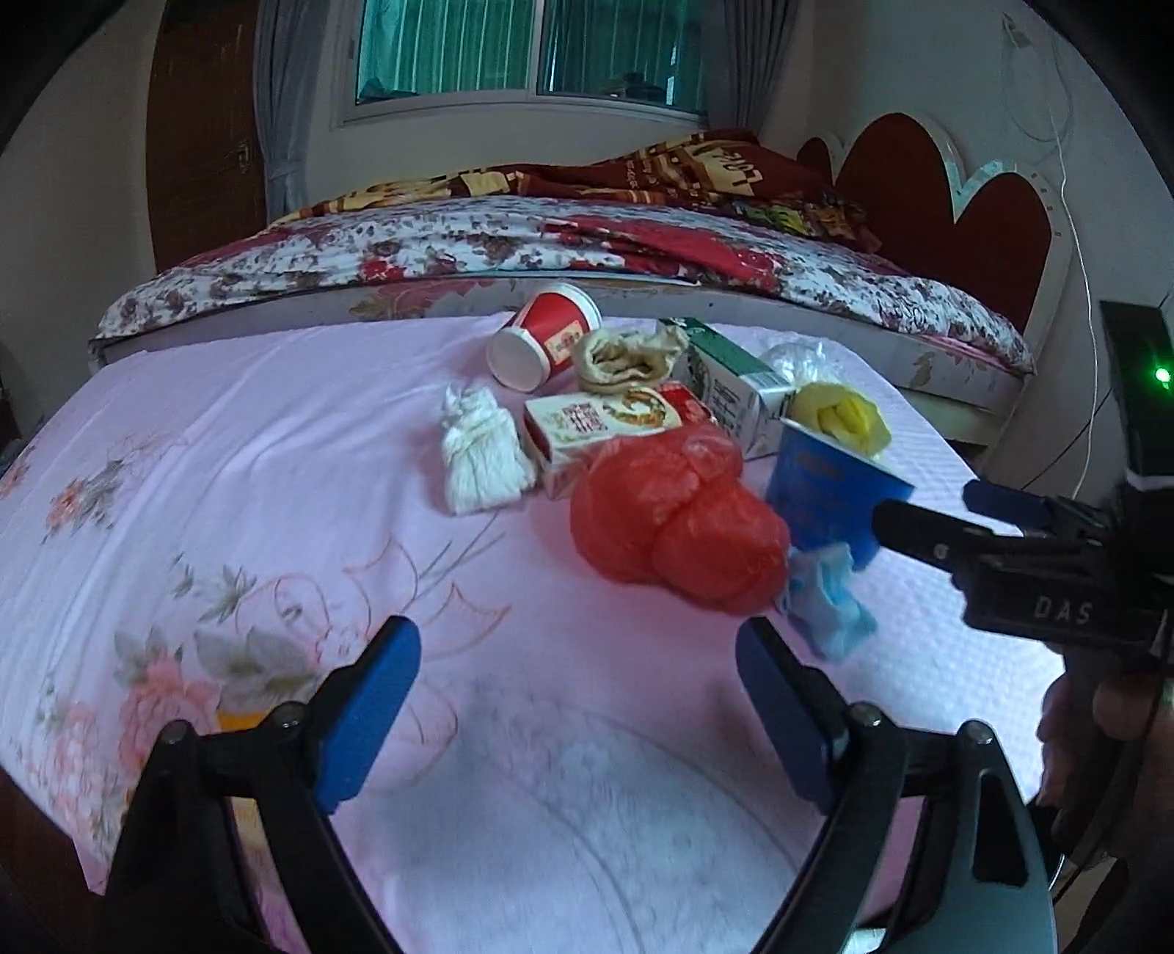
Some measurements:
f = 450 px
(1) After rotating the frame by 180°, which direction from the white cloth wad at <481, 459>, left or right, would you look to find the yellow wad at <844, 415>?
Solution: Left.
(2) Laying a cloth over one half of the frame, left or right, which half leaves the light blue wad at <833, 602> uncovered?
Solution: Left.
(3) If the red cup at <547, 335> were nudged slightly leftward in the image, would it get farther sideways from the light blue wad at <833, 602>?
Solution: Yes.
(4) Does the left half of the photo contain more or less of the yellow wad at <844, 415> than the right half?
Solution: Less.
